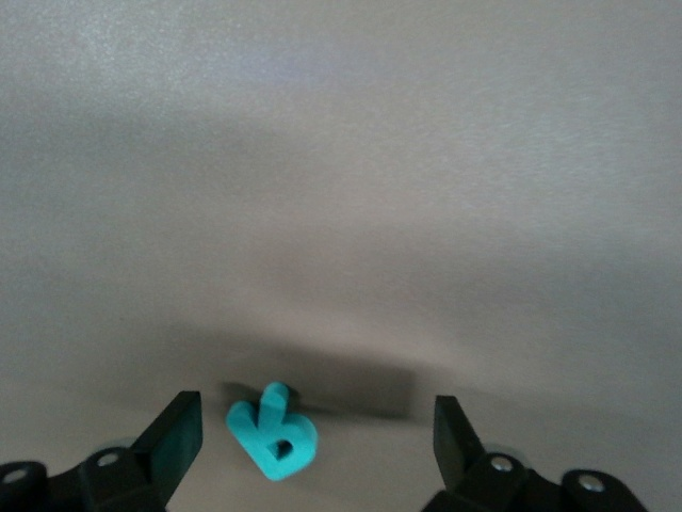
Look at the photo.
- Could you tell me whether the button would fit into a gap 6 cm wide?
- can't see any button
